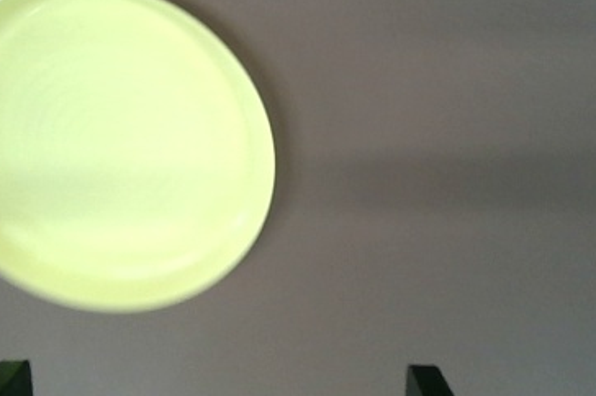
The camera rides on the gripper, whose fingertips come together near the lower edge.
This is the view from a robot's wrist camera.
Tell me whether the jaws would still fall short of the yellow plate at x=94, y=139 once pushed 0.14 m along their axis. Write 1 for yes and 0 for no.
1
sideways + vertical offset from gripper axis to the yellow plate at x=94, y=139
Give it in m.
0.080 left, 0.044 up
